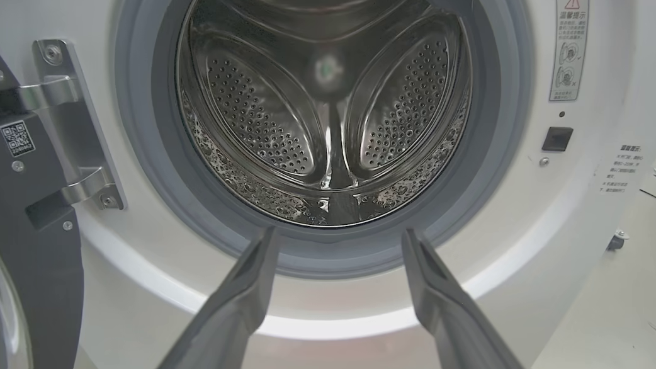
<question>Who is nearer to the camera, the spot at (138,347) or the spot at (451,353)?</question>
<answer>spot at (451,353)</answer>
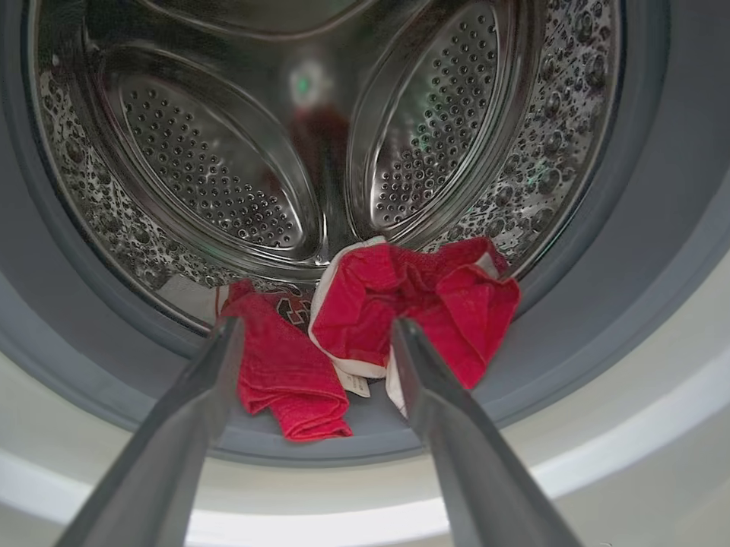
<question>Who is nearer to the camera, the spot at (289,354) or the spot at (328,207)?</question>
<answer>spot at (289,354)</answer>
